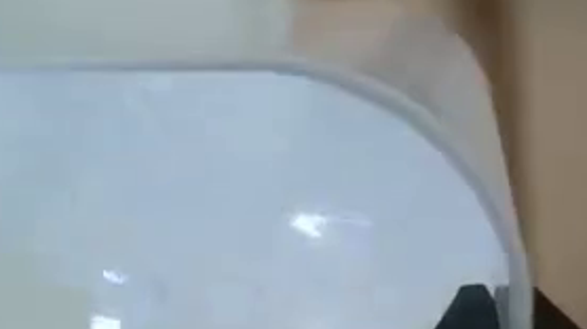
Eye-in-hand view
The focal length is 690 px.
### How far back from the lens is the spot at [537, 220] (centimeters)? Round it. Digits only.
27

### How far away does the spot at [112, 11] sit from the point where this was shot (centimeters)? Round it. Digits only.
31

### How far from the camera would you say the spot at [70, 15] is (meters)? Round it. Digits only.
0.31

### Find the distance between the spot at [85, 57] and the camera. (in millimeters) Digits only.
309

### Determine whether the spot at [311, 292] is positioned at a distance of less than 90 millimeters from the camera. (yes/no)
No

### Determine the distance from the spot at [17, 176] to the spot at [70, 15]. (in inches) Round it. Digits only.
5

